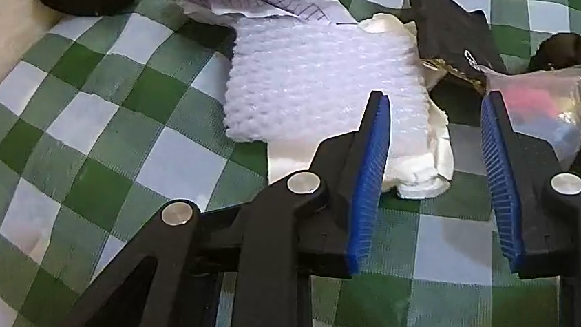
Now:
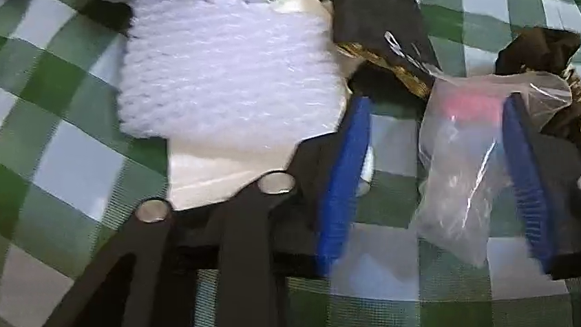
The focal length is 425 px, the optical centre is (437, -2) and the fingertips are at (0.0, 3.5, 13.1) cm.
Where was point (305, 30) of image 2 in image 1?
[392, 48]
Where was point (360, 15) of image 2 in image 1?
[440, 34]
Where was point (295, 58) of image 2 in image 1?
[386, 72]
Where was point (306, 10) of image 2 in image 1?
[391, 30]
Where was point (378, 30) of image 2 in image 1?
[456, 47]
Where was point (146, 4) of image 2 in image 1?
[248, 24]
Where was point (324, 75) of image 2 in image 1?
[412, 86]
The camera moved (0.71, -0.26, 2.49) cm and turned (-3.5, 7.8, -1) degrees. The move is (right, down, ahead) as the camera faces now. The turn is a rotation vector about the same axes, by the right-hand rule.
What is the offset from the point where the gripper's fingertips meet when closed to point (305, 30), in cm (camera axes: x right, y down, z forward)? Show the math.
Match in image 1: (392, 48)
Lens distortion: too large to triangulate
Estimated depth ≈ 17.2 cm
Right of the camera ≈ -5.5 cm
Down from the camera ≈ 1.3 cm
Offset = (right, down, depth) − fingertips = (-5.5, 1.3, 17.2) − (0.0, 3.5, 13.1) = (-5.5, -2.2, 4.1) cm
Between the fingers? no
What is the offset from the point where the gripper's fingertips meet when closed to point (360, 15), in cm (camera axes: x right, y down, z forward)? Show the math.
Match in image 1: (440, 34)
Lens distortion: too large to triangulate
Estimated depth ≈ 19.2 cm
Right of the camera = (x − centre x) × depth ÷ focal length = (360 − 437) × 19.2 ÷ 425 = -3.5 cm
Down from the camera = (y − centre y) × depth ÷ focal length = (15 − (-2)) × 19.2 ÷ 425 = 0.8 cm
Offset = (right, down, depth) − fingertips = (-3.5, 0.8, 19.2) − (0.0, 3.5, 13.1) = (-3.5, -2.7, 6.1) cm
Between the fingers? no
